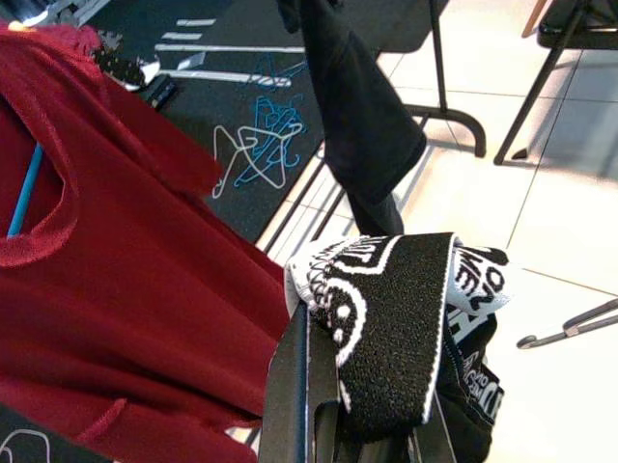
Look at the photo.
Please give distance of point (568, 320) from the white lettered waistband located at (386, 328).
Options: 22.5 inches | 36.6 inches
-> 36.6 inches
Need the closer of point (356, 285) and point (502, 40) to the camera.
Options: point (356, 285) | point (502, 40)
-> point (356, 285)
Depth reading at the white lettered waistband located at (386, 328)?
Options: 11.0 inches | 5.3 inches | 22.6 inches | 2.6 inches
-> 2.6 inches
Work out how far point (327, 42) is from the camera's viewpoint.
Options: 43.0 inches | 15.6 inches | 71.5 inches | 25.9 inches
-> 15.6 inches
